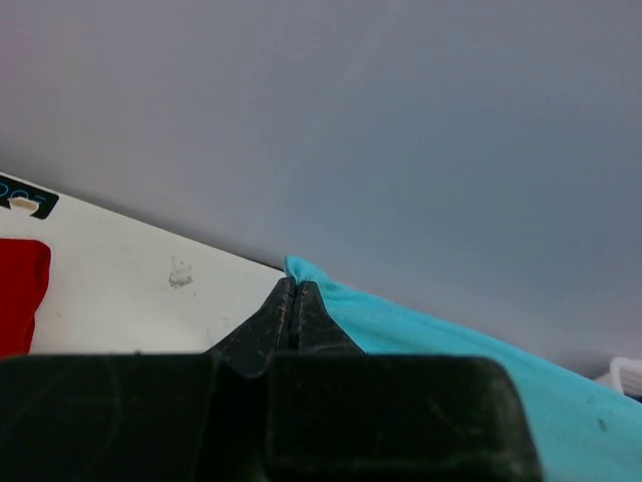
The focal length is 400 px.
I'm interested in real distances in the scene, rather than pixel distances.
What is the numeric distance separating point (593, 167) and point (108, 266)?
18.36 inches

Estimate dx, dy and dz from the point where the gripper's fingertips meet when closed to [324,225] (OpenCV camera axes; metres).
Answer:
(0.017, -0.038, 0.283)

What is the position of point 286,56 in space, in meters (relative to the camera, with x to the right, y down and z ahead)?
(-0.019, -0.129, 0.270)

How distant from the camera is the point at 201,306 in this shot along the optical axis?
0.447 meters

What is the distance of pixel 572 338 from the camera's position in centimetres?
57.2

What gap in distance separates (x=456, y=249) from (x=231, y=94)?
28.2 centimetres

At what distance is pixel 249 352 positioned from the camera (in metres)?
0.080

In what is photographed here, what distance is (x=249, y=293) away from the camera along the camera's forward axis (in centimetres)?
47.8

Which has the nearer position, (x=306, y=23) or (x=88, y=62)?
(x=306, y=23)

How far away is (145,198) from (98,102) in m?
0.130

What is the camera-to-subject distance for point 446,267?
0.466 metres

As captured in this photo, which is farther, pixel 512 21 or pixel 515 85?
pixel 515 85

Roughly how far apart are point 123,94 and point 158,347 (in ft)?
0.810

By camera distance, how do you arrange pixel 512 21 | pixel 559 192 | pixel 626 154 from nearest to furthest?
pixel 512 21 < pixel 626 154 < pixel 559 192

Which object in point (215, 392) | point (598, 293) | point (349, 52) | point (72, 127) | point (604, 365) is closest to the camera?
point (215, 392)

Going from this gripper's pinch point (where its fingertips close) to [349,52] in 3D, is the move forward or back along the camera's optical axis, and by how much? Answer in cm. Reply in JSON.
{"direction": "forward", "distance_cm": 11.2}

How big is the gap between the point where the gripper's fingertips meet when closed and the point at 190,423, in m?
0.115

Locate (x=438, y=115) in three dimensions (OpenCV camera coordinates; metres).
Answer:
(0.093, -0.096, 0.292)

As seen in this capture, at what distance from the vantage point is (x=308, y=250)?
482 mm

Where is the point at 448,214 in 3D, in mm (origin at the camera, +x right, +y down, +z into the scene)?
(133, -30, 385)

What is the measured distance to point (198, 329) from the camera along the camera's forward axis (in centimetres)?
43.4

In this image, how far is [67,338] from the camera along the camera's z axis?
37.8cm

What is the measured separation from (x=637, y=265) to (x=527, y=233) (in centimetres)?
12.8

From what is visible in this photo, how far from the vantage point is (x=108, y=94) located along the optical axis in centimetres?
32.2

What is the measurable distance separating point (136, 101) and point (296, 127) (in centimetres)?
13.4

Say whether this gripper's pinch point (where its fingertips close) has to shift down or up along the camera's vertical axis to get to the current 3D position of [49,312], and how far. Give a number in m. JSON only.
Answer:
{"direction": "down", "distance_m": 0.050}

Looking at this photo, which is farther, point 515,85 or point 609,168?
point 609,168
